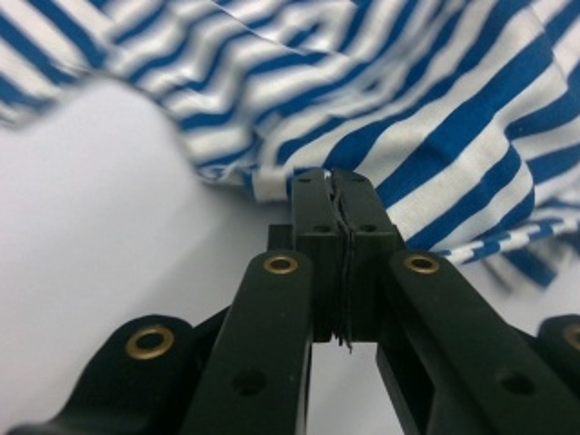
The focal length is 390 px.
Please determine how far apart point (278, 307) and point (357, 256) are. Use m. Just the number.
0.026
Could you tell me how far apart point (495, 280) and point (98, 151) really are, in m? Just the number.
0.161
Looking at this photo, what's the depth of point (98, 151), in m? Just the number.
0.147
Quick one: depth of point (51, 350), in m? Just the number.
0.117
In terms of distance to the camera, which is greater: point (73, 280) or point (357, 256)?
point (73, 280)
